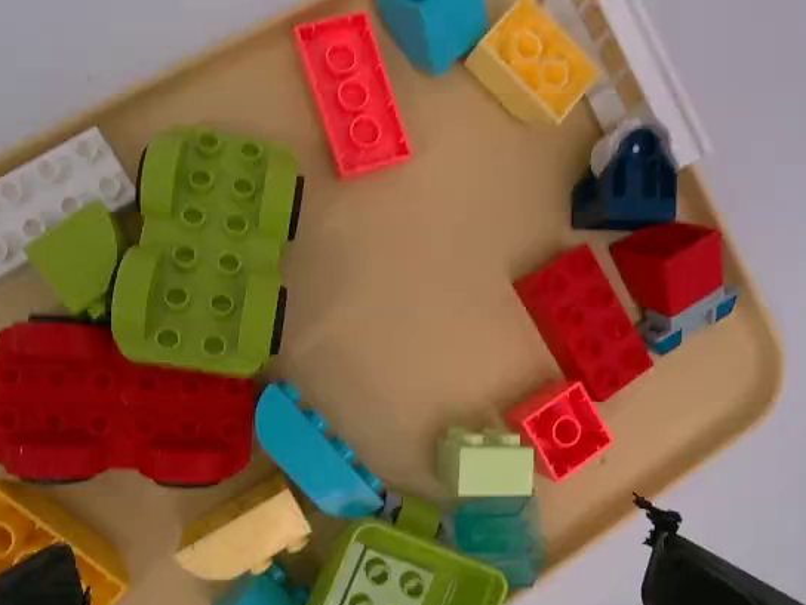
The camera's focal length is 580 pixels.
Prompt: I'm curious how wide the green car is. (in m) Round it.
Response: I'd say 0.05 meters.

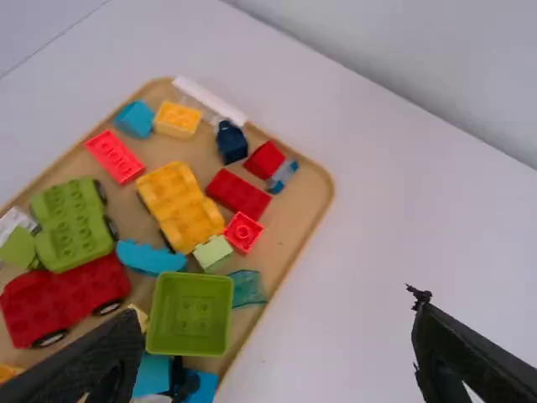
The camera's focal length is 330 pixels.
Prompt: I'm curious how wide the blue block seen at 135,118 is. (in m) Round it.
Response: I'd say 0.04 meters.

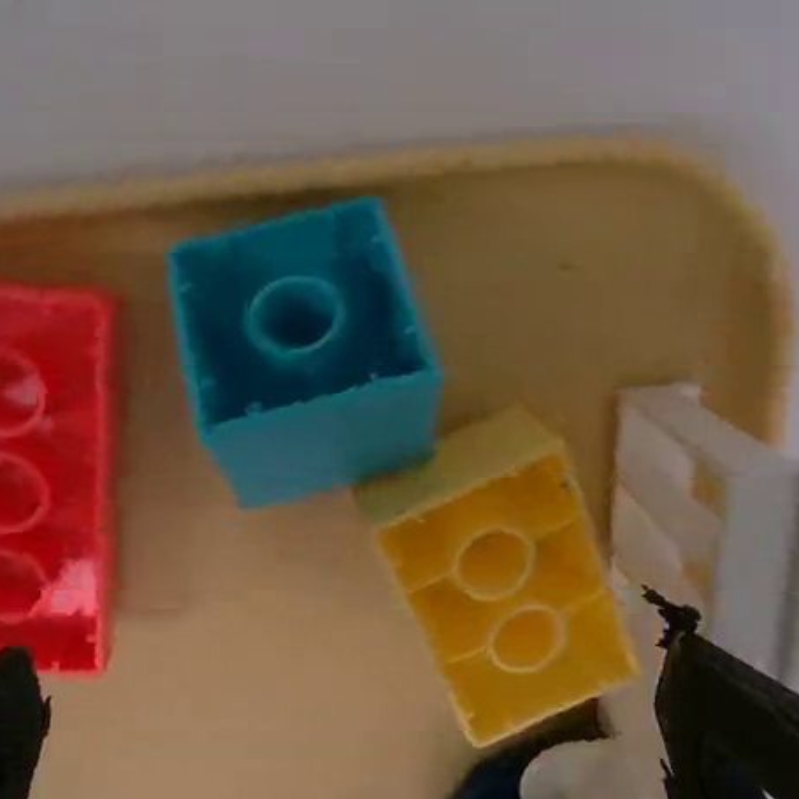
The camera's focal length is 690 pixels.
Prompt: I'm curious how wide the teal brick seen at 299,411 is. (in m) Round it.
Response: I'd say 0.03 meters.

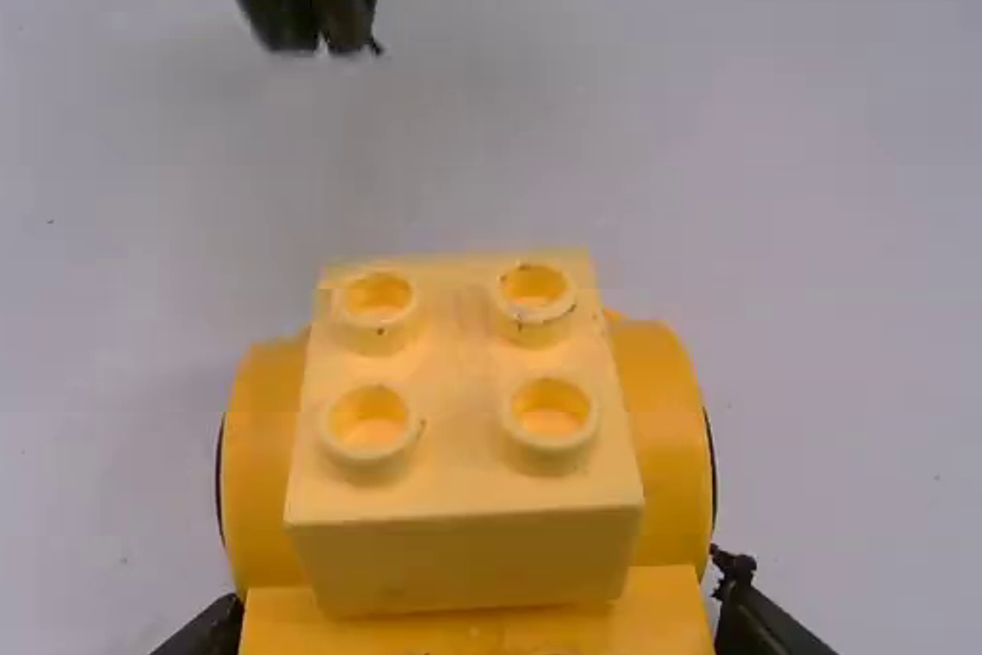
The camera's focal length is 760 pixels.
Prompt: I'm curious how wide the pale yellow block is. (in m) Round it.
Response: I'd say 0.03 meters.

